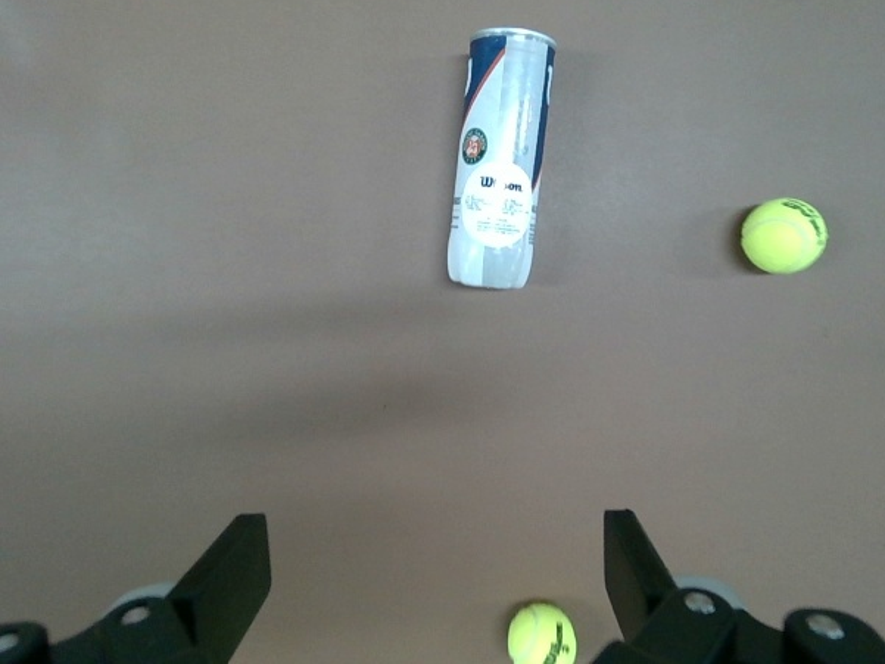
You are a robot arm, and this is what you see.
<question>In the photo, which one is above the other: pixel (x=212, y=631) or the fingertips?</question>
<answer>the fingertips</answer>
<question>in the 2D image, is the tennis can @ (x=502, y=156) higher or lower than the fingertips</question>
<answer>higher</answer>
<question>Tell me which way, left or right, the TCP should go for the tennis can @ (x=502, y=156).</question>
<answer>right</answer>
